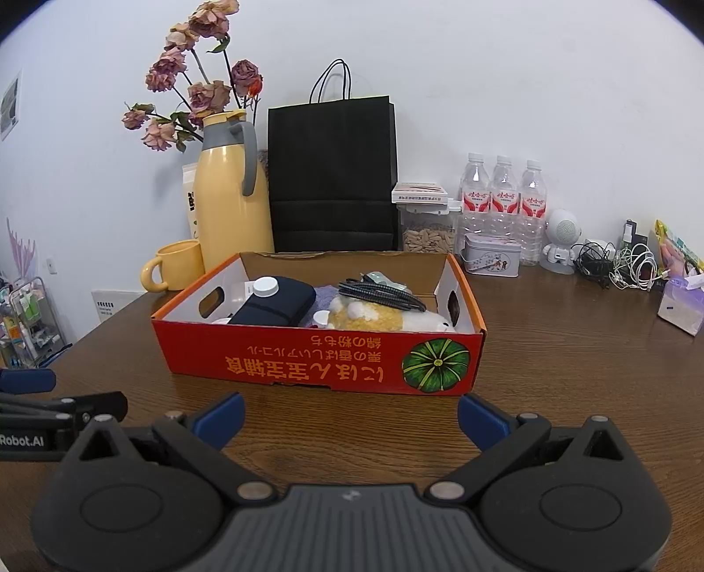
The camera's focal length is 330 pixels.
Query: Could you check which is nearer to the camera, pixel (x=373, y=280) or pixel (x=339, y=279)?
Result: Pixel (x=373, y=280).
Query: Could you check which is nearer to the camera, the yellow thermos at pixel (x=233, y=194) or the dark blue pouch at pixel (x=275, y=304)?
Result: The dark blue pouch.
Query: Could you check which is nearer to the camera, the red cardboard box at pixel (x=308, y=357) or the black paper bag at pixel (x=332, y=174)?
Result: The red cardboard box.
Query: Could you check which is nearer to the camera, pixel (x=401, y=371) or the yellow mug at pixel (x=174, y=266)?
Result: Pixel (x=401, y=371).
Query: Could you check which is nearer to the camera, the tin at pixel (x=491, y=260) or pixel (x=249, y=553)?
Result: Pixel (x=249, y=553).
Query: What is the true 3D distance from the yellow mug at pixel (x=174, y=266) to the black paper bag at pixel (x=332, y=174)?
Result: 34.5 centimetres.
